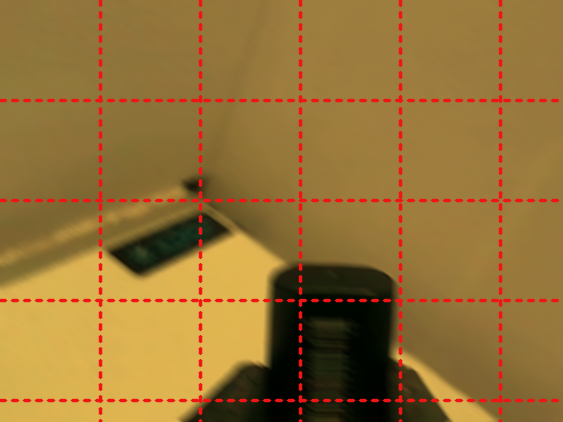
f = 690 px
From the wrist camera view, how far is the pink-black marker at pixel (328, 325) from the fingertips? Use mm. 23 mm
